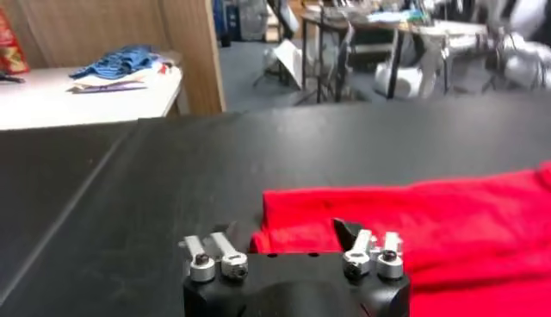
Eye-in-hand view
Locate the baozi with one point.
Can't see any baozi
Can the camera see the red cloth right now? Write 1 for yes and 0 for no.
1
